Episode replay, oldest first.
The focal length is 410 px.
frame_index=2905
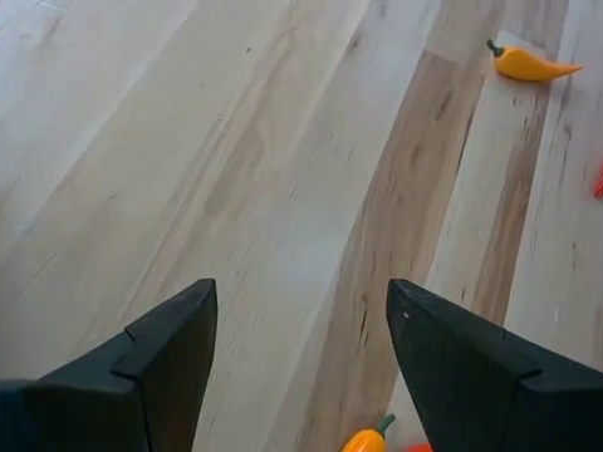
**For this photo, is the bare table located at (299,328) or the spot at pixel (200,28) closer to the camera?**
the bare table located at (299,328)

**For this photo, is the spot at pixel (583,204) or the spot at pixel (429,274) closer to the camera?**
the spot at pixel (429,274)

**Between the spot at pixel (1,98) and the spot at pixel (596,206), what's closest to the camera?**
the spot at pixel (1,98)

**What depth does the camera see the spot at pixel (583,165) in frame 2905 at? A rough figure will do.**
10 inches

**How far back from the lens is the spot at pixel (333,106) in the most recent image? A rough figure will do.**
9 inches

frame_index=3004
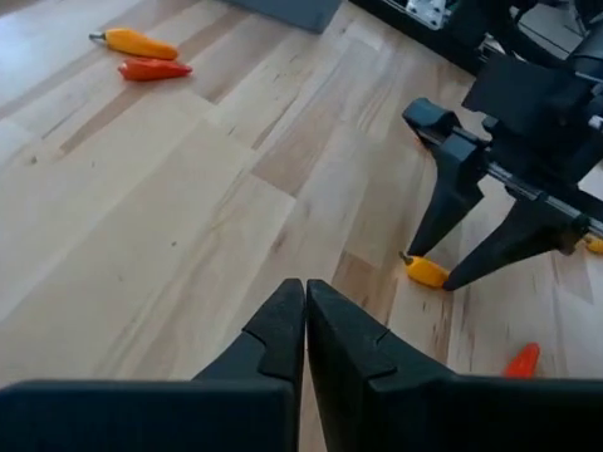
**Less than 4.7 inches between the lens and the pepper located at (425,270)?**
no

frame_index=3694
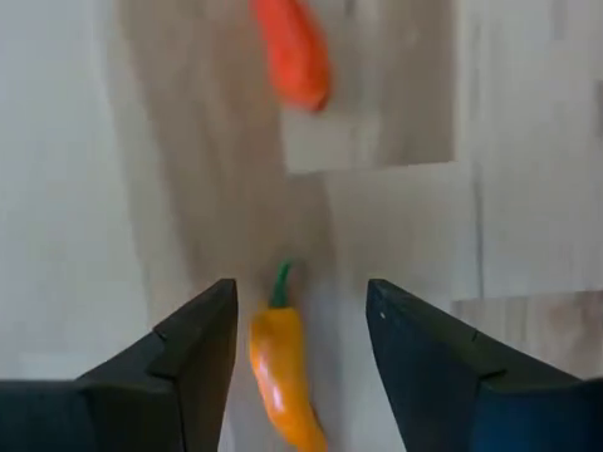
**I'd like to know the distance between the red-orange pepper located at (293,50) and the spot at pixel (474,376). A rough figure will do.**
3 inches

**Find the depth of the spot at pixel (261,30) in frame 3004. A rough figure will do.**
16 inches

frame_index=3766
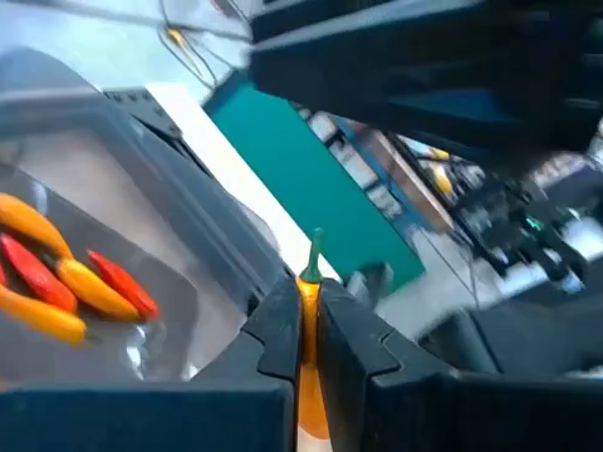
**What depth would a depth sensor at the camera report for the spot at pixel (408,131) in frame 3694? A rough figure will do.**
4 inches

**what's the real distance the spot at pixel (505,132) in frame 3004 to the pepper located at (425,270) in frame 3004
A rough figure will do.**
4 inches

